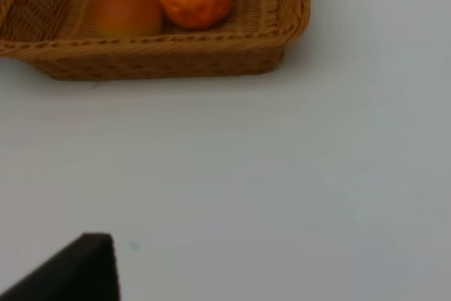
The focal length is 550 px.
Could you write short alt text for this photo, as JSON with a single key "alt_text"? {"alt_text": "A brown woven basket with round orange items on a pale surface, with a dark blurry shape in the bottom left corner"}
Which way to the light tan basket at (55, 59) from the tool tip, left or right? Left.
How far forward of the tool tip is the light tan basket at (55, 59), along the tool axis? 37.2 cm.
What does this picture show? A brown woven basket holding a couple of round, orange-coloured items sits at the top of a mostly bare, pale surface, with a dark, blurry shape poking in at the bottom left.
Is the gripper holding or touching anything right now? Nothing that can be seen.
